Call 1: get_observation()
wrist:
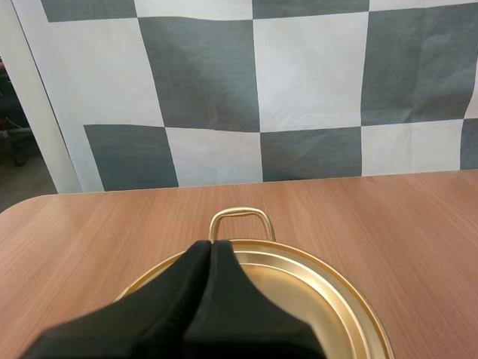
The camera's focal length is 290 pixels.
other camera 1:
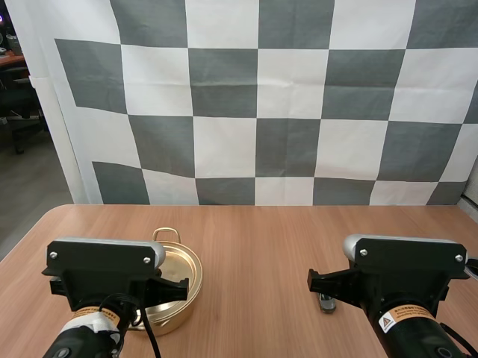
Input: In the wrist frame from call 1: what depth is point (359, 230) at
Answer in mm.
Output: 345 millimetres
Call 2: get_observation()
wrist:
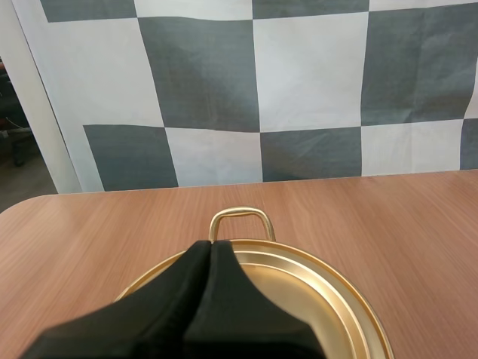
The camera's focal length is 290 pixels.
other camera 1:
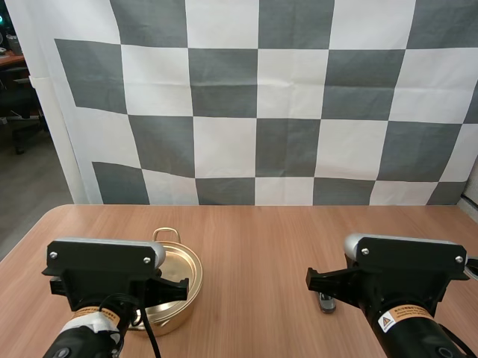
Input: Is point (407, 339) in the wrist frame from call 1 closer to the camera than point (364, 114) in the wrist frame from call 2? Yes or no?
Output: yes
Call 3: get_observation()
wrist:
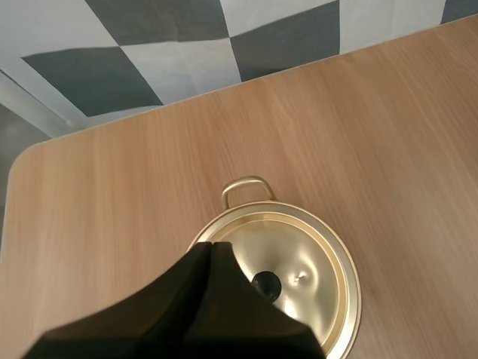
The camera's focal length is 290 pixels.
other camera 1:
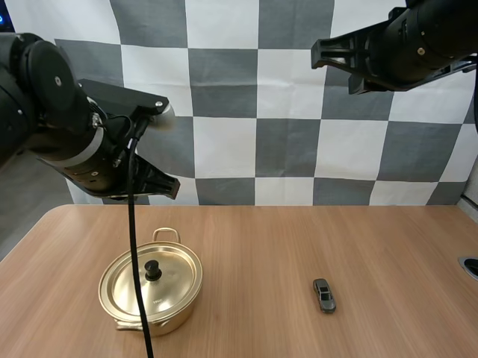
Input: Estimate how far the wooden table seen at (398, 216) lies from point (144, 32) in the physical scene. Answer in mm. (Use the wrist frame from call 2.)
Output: 419 millimetres
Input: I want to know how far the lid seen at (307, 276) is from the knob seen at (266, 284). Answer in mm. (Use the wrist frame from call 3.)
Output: 59 millimetres
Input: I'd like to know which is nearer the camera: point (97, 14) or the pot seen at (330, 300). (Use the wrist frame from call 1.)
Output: the pot seen at (330, 300)
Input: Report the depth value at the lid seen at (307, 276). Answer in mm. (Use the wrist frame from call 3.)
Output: 292 millimetres
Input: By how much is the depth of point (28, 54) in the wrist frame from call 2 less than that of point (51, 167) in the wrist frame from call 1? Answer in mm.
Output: 72 millimetres
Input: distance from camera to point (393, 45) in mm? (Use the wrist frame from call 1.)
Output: 403 millimetres
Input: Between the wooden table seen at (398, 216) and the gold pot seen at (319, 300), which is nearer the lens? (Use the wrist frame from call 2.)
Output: the gold pot
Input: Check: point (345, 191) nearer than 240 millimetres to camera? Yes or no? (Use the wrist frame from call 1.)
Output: no
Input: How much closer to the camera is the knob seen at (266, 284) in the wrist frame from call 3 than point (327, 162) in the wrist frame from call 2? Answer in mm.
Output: 200 millimetres
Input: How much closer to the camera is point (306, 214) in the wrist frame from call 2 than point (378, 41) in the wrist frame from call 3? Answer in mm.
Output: 58 millimetres
